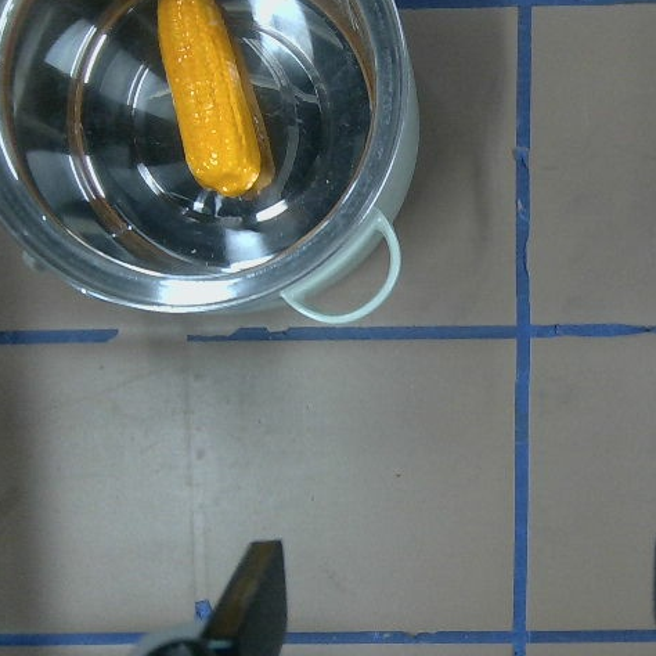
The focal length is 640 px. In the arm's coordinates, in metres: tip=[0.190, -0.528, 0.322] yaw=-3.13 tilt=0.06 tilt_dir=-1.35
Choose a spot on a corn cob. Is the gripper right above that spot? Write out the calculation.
Corn cob: at (229, 158)
Where the gripper would land: (442, 389)
Offset right in the image ≈ -0.126 m
Offset up in the image ≈ 0.152 m
Image right, in the arm's axes = (cos(yaw), sin(yaw)) = (cos(-3.13), sin(-3.13)) = (-1.000, -0.012)
Image up, in the arm's axes = (-sin(yaw), cos(yaw)) = (0.012, -1.000)
Move = offset right · image right + offset up · image up = -0.126 · (-1.000, -0.012) + 0.152 · (0.012, -1.000) = (0.128, -0.150) m
Target = tip + move = (0.190, -0.528) + (0.128, -0.150) = (0.318, -0.678) m
Length of the move = √(0.128² + (-0.150)²) = 0.197 m
Lined up (within 0.02 m)? 0.197 ≥ 0.02, so no
